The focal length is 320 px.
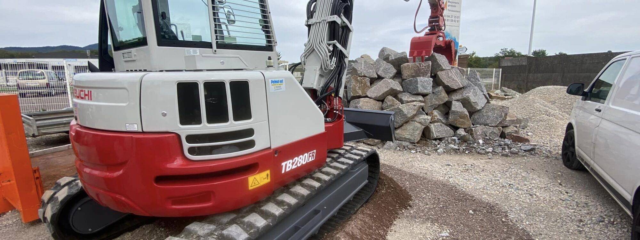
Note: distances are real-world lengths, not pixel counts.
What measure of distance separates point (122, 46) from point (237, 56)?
0.91 m

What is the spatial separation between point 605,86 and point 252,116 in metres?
4.41

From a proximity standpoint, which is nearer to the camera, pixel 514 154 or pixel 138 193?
pixel 138 193

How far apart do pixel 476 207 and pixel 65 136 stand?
8005mm

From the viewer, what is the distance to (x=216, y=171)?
2084 mm

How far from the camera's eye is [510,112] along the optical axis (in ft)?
28.0

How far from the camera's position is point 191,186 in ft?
6.67

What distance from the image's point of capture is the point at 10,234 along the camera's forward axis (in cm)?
316

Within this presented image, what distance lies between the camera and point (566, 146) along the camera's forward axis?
5.06 m

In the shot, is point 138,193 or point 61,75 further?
point 61,75

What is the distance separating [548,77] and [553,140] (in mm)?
12097

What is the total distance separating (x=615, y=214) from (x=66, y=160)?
23.4ft

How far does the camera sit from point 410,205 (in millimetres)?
3818

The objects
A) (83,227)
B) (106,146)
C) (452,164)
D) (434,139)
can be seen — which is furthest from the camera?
(434,139)

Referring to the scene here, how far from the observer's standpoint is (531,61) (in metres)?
17.4

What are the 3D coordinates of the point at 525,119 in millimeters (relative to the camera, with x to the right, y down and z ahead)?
(5144, -12, 8062)

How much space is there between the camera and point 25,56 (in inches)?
636

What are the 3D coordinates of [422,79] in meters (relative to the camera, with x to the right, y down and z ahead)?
(2.26, -0.88, 7.10)

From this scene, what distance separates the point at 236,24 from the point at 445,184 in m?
3.46

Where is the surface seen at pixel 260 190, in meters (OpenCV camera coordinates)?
(-0.43, 0.51, 2.33)

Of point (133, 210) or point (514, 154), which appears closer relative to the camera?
point (133, 210)

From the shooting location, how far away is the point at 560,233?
3.24 meters

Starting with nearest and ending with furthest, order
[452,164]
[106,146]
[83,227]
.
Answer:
[106,146], [83,227], [452,164]
